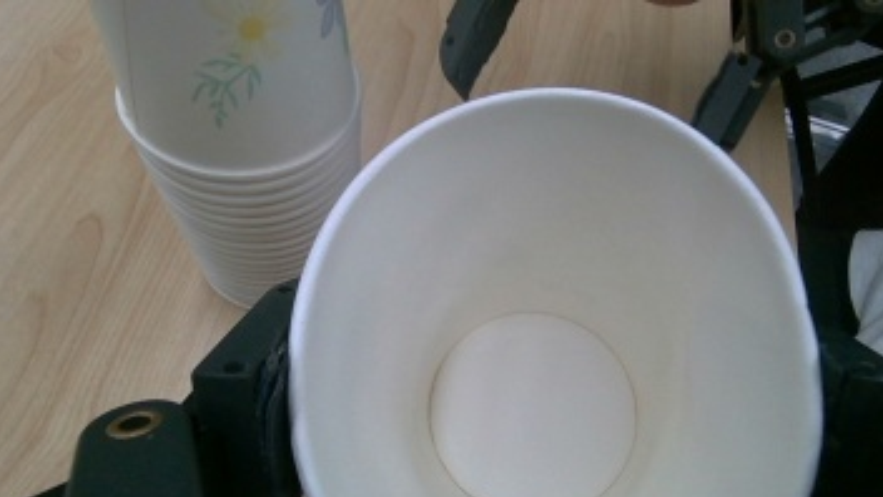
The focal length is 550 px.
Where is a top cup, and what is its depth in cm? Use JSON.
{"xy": [234, 69], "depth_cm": 13.0}
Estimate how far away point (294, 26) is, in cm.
13.0
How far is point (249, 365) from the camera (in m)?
0.068
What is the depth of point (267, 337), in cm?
7.5
